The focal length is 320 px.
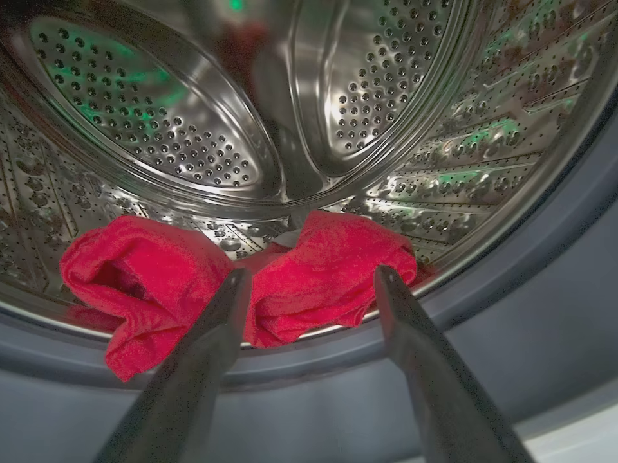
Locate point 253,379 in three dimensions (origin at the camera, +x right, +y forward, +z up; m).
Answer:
(-0.034, 0.190, -0.089)

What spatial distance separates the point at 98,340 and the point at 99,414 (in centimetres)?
3.9

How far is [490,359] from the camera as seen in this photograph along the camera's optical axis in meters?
0.128

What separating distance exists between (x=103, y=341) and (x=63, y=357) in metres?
0.022

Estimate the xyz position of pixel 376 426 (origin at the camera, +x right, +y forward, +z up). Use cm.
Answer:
(3.3, 15.4, -9.6)

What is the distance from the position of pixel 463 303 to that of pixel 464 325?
1.0 centimetres

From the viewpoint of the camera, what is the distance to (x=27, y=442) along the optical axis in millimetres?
142

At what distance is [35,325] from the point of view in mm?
175

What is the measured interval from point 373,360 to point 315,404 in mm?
40

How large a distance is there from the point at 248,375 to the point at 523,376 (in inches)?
5.61

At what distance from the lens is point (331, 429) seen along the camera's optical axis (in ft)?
0.536

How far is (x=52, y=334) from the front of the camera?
178 mm

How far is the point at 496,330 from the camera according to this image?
0.131m

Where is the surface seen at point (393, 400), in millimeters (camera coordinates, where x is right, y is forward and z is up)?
(42, 157, -85)

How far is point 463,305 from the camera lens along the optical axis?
149mm

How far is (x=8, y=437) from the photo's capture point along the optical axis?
0.139 m

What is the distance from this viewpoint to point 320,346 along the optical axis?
7.46 inches

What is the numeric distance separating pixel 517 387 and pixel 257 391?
132 millimetres
